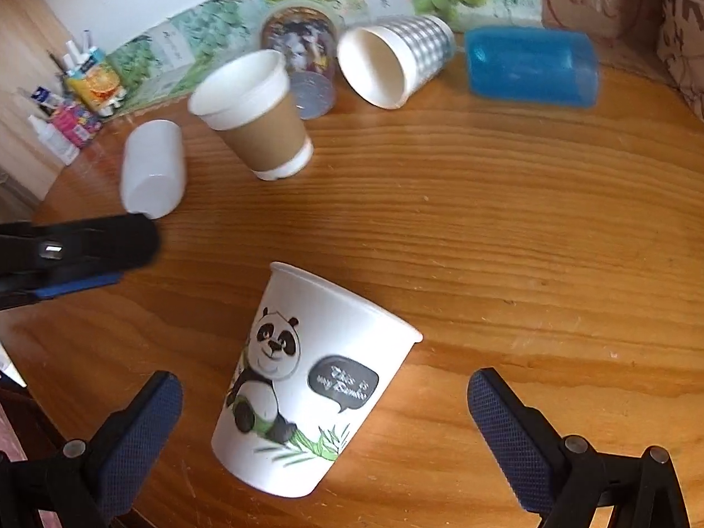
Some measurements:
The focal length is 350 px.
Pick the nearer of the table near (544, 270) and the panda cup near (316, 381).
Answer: panda cup
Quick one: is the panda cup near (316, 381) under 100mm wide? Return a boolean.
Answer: True
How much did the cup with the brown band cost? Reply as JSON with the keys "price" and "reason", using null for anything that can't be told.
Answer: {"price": null, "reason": "The photo doesn't show what the cup cost."}
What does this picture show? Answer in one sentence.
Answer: A gripper's dark fingers are on either side of a paper cup on a wooden table, with several other cups and some small bottles further back.
